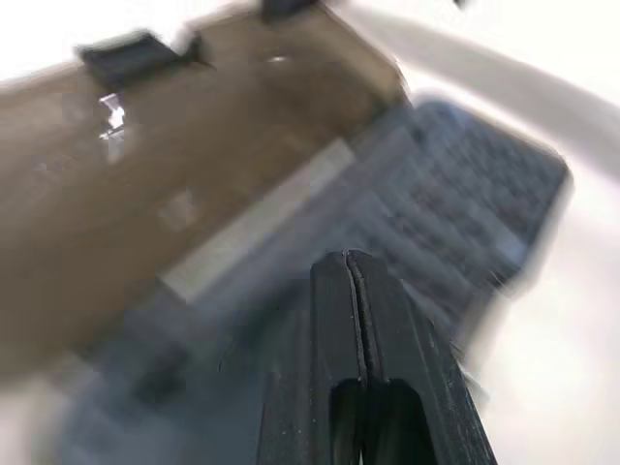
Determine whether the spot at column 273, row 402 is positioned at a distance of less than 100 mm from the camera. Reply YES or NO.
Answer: YES
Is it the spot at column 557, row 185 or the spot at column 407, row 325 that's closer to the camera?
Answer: the spot at column 407, row 325
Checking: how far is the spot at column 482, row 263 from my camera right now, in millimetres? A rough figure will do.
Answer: 142 mm
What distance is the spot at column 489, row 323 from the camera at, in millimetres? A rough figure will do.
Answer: 132 mm
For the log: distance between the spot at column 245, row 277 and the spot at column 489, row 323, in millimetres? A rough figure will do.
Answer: 85 mm
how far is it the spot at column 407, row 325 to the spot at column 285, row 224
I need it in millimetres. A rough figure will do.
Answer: 72 mm
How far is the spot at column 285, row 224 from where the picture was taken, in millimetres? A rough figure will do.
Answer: 131 mm
